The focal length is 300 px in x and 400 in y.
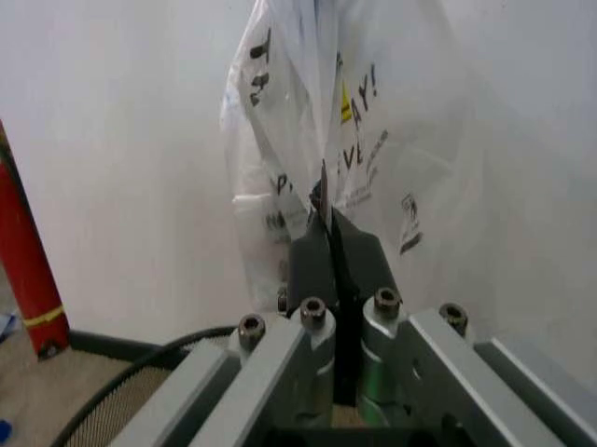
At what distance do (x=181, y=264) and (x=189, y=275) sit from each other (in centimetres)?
2.4

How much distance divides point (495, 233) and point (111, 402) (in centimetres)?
80.5

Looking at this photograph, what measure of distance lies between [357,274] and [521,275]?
444 millimetres

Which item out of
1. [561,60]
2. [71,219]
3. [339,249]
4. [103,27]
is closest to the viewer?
[339,249]

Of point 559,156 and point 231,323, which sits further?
point 231,323

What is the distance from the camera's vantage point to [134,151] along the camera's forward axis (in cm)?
60.0

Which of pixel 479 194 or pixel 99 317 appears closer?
pixel 479 194

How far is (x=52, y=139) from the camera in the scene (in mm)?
668

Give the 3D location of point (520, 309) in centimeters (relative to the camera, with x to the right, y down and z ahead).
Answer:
(33.3, 9.2, 43.7)

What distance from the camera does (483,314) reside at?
45.4cm

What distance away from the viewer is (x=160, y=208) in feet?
2.02

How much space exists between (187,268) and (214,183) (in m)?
0.17

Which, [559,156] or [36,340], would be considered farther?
[36,340]

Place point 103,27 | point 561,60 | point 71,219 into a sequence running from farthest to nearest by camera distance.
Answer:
point 71,219 → point 103,27 → point 561,60

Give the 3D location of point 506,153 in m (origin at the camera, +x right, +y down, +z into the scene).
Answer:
(0.279, -0.072, 0.392)

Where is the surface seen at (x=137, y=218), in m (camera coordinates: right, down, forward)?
(-0.339, -0.013, 0.647)

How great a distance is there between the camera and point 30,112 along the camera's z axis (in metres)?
0.67

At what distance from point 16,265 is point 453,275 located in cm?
103.7

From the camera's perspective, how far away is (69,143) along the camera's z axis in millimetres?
656

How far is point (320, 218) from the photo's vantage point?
0.456 ft

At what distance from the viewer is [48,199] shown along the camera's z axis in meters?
0.73

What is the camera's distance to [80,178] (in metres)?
0.67

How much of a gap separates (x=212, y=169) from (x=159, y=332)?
36.7 cm
